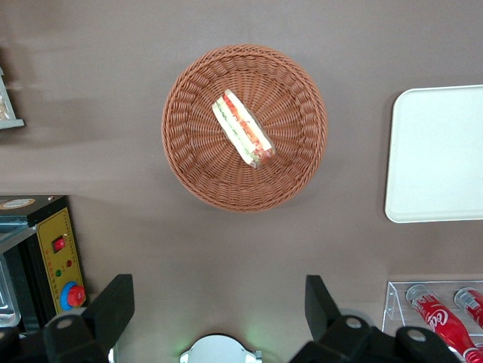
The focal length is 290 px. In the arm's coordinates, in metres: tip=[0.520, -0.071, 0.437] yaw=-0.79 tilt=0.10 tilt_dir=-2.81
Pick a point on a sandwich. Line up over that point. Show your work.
Sandwich: at (244, 129)
Where the gripper would land: (245, 156)
Error right in the image ≈ 0.002 m
Error up in the image ≈ 0.059 m
Image right, in the arm's axes = (cos(yaw), sin(yaw)) = (cos(-0.79), sin(-0.79)) = (0.704, -0.710)
Image up, in the arm's axes = (-sin(yaw), cos(yaw)) = (0.710, 0.704)
Move = error right * image right + error up * image up = 0.002 * (0.704, -0.710) + 0.059 * (0.710, 0.704) = (0.043, 0.040) m
Goal = tip + move = (0.520, -0.071) + (0.043, 0.040) = (0.563, -0.031) m
Distance to move = sqrt(0.043^2 + 0.040^2) = 0.059 m
Lined up already (within 0.02 m)? 0.059 >= 0.02, so no
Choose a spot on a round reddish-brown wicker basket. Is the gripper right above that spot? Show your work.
Round reddish-brown wicker basket: at (189, 151)
Where the gripper would land: (245, 156)
Error right in the image ≈ -0.109 m
Error up in the image ≈ 0.012 m
Image right, in the arm's axes = (cos(yaw), sin(yaw)) = (cos(-0.79), sin(-0.79)) = (0.704, -0.710)
Image up, in the arm's axes = (-sin(yaw), cos(yaw)) = (0.710, 0.704)
Move = error right * image right + error up * image up = -0.109 * (0.704, -0.710) + 0.012 * (0.710, 0.704) = (-0.068, 0.086) m
Goal = tip + move = (0.520, -0.071) + (-0.068, 0.086) = (0.452, 0.015) m
Distance to move = sqrt((-0.068)^2 + 0.086^2) = 0.110 m
Lined up (within 0.02 m)? 0.110 >= 0.02, so no
